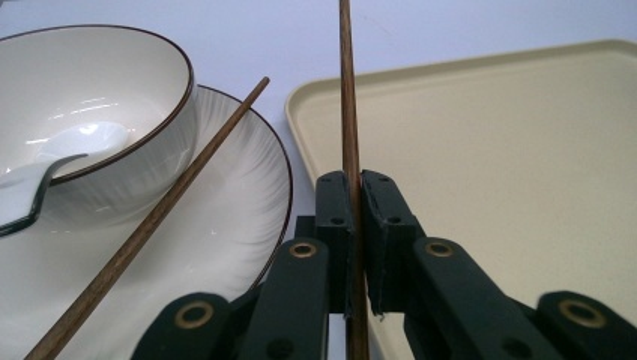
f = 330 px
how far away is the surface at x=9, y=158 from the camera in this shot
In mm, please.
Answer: Around 160 mm
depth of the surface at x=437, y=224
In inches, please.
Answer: Around 7.6 in
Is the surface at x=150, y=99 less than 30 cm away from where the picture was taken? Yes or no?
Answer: Yes
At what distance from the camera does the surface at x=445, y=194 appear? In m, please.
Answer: Around 0.207 m
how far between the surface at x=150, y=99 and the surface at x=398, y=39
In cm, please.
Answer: Around 24.4 cm
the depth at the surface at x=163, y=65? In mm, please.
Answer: Around 174 mm
